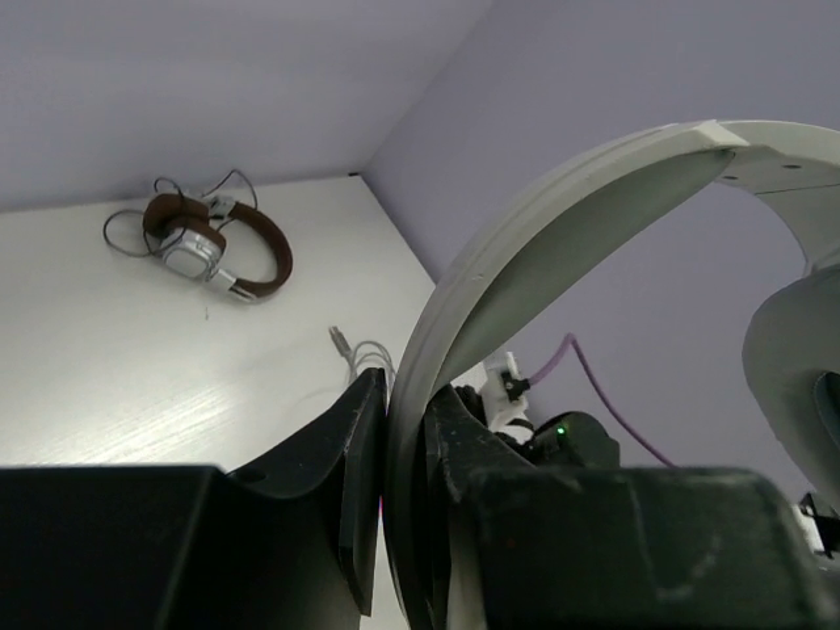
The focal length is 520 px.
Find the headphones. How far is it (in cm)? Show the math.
Position in the image: (176, 217)
Opposite edges: (145, 212), (290, 270)
Apparent size = sqrt((290 - 145)**2 + (270 - 212)**2) = 156 px
Actual size ~ 20.0 cm
Distance from the camera = focal length * actual size / apparent size = 520 * 20.0 / 156 = 66.7 cm
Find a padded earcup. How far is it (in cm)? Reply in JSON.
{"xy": [792, 344], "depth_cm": 15.4}
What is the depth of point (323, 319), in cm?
77.6
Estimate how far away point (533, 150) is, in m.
0.828
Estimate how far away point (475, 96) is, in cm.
85.4
